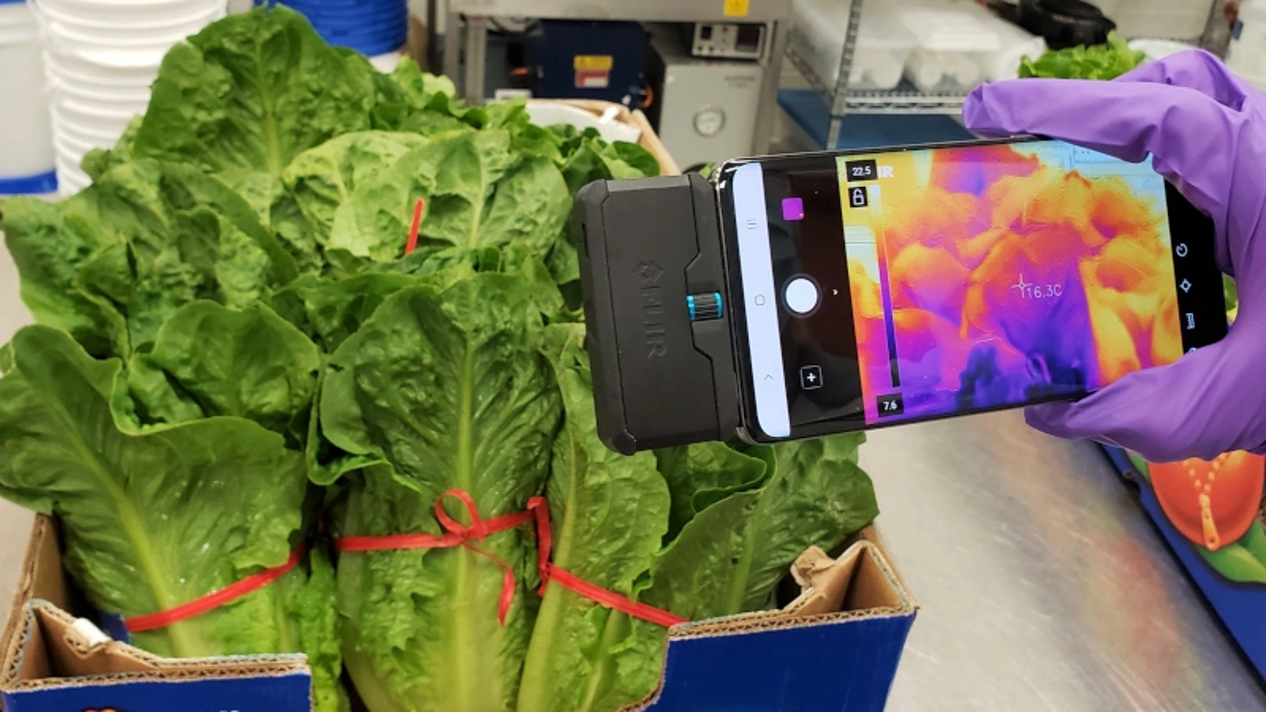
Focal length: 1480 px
Q: The cardboard box flap located at (826, 592) to the smartphone located at (951, 282), how far?
A: 5.0 inches
Q: Could you tell me how far apart the spot at pixel (874, 215) and the spot at pixel (630, 511) really are?
A: 5.3 inches
Q: Guess how far the cardboard box flap located at (826, 592) is from the lens.
A: 21.1 inches
